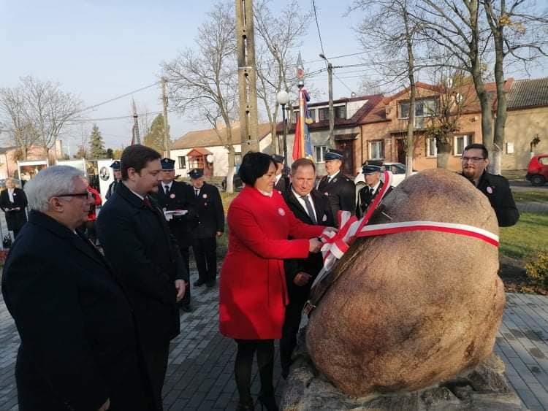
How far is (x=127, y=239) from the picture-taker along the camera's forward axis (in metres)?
2.63

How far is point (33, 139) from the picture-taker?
33.3 meters

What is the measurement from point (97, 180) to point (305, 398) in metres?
13.8

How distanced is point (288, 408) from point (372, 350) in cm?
60

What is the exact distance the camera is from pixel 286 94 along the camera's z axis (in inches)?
476

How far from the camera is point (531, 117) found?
28.1 meters

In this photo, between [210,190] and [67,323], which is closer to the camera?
[67,323]

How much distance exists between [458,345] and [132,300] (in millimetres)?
1956

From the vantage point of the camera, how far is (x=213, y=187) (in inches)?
273

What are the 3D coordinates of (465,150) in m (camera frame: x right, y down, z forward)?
(1.64, -0.48, 3.60)

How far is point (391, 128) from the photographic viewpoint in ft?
102

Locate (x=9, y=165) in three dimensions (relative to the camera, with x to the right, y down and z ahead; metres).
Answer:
(-33.34, -5.06, 52.88)

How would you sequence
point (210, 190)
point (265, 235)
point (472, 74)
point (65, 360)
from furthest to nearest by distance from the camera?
point (472, 74) → point (210, 190) → point (265, 235) → point (65, 360)

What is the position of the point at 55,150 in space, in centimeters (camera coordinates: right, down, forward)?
(-1936, -485, 3716)

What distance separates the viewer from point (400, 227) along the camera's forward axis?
2199mm

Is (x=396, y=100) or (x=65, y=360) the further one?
(x=396, y=100)

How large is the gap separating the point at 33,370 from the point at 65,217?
0.72 meters

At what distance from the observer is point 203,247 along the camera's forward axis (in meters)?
6.68

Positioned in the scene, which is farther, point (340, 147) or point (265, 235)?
point (340, 147)

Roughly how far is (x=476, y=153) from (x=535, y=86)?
108 feet

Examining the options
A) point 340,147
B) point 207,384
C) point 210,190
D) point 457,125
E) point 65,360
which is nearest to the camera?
point 65,360

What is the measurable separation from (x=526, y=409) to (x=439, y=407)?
0.45 meters

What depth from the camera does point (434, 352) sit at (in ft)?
7.04
